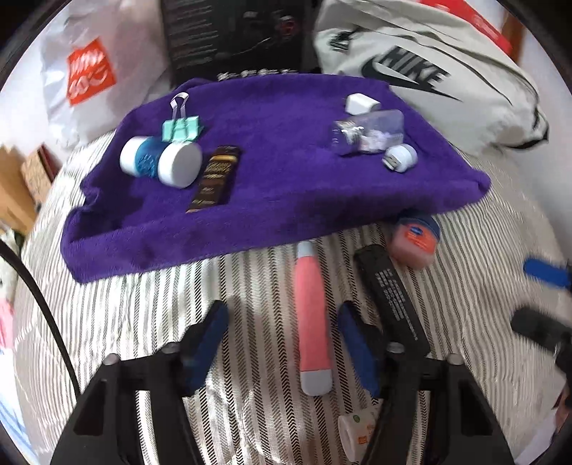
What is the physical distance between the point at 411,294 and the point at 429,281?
2.0cm

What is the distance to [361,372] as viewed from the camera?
0.249 ft

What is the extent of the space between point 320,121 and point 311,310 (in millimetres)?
193

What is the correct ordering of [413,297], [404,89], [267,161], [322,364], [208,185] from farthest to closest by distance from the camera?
[404,89] → [267,161] → [208,185] → [413,297] → [322,364]

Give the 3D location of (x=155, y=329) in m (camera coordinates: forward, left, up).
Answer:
(0.114, 0.080, -0.051)

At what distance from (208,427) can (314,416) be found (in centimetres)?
6.0

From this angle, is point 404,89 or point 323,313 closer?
point 323,313

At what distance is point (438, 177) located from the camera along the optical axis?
16.3 cm

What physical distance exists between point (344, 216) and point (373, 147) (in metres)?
0.094

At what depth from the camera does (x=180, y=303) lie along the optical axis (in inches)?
4.83

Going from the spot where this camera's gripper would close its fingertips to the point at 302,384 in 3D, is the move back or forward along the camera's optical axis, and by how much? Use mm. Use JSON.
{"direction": "back", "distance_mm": 30}

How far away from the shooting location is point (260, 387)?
10.1cm

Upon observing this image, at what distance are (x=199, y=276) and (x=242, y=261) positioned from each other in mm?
29

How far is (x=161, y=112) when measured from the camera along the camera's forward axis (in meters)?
0.192

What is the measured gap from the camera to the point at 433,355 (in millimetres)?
105

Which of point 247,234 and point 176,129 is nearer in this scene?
point 247,234

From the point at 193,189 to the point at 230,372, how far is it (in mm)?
133

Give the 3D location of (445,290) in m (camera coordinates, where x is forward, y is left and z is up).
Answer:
(0.126, -0.118, -0.031)

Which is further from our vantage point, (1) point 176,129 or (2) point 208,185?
(1) point 176,129

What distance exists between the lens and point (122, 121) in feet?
0.578

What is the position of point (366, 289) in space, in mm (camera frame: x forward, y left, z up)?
(128, -51, -26)

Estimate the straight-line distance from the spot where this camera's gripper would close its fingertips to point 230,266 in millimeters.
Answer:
41

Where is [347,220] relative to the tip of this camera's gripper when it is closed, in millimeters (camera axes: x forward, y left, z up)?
(1, -40, 52)

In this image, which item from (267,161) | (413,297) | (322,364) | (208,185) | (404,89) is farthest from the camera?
(404,89)

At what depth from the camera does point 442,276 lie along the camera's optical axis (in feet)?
0.428

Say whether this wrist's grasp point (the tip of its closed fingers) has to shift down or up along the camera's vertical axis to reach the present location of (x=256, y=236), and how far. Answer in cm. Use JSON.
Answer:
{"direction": "up", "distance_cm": 4.1}

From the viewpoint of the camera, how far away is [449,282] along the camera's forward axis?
0.420ft
